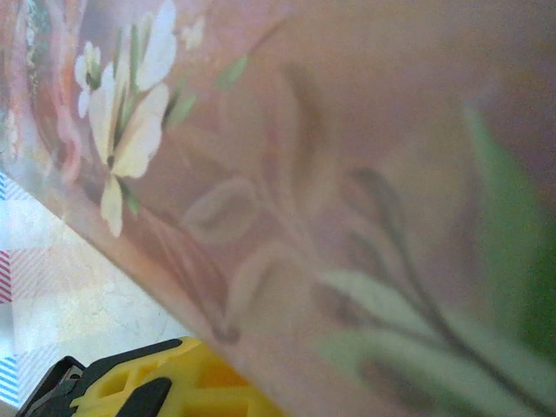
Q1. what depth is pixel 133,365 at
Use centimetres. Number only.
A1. 12.4

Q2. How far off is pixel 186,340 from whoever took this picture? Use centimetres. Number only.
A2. 13.2

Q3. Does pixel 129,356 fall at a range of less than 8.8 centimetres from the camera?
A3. No

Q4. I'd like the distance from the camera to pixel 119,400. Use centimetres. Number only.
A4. 11.0

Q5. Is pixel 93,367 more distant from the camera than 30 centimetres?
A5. No

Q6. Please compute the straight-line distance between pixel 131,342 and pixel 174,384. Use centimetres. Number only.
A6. 20.8

